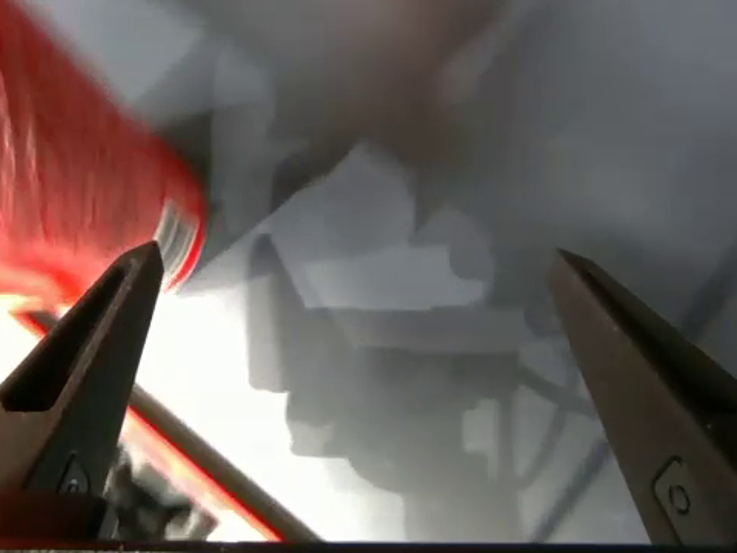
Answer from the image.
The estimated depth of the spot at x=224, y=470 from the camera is 18 cm.
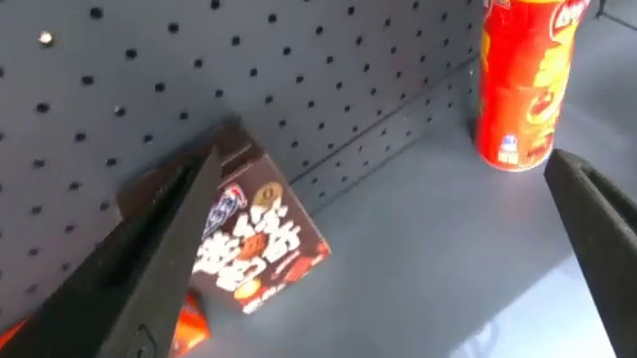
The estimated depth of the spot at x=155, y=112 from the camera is 25 cm.
